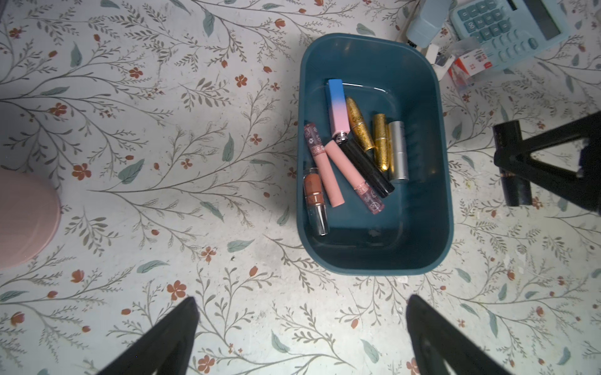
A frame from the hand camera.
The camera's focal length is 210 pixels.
Centring the teal storage box located at (397, 241) horizontally in the frame: does it need to travel right or left?
[1] left
[2] right

1

How should the gripper move laterally to line up with the gold glitter lipstick located at (355, 117): to the right or to the left?
[1] left
[2] right

2

To get the gold glitter lipstick located at (355, 117) to the teal storage box located at (397, 241), which way does it have to go in the frame: down or up?
[1] down
[2] up

1

